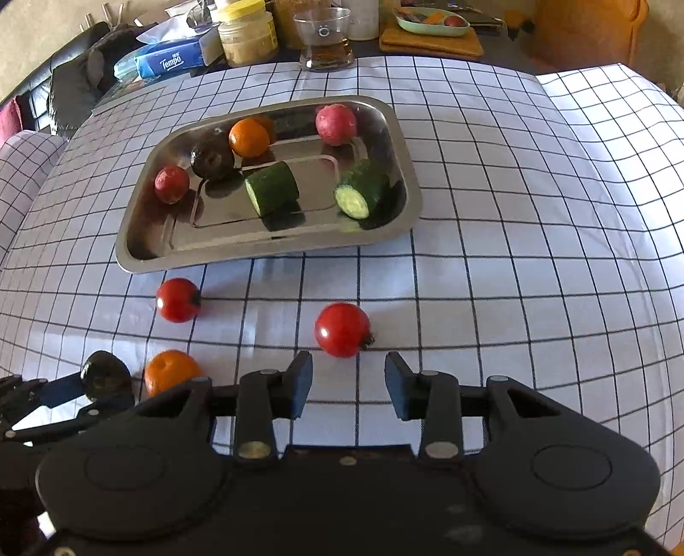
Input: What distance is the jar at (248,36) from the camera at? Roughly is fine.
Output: 36 cm
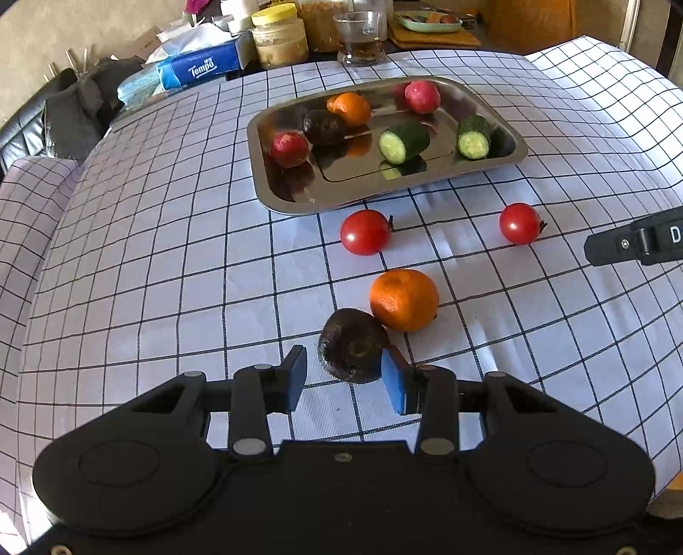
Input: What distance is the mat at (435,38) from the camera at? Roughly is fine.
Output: 46 cm
